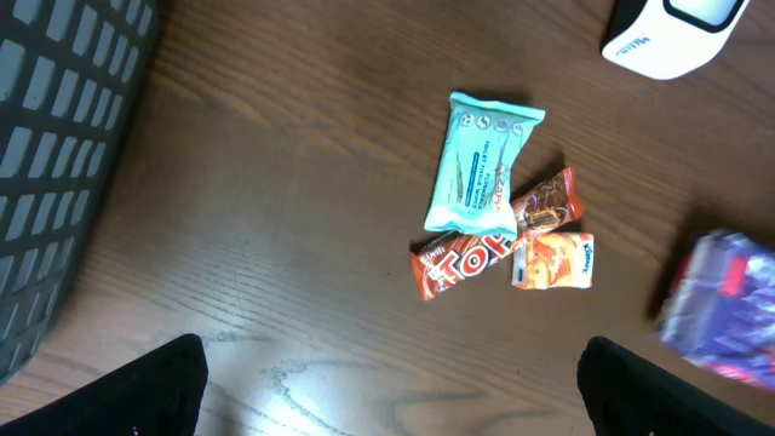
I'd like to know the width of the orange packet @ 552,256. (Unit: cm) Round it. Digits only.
5
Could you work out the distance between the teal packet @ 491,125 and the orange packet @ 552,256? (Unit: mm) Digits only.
137
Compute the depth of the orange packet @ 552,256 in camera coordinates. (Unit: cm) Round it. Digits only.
37
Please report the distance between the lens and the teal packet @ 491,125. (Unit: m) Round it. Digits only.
0.35
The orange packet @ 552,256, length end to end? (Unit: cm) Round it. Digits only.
7
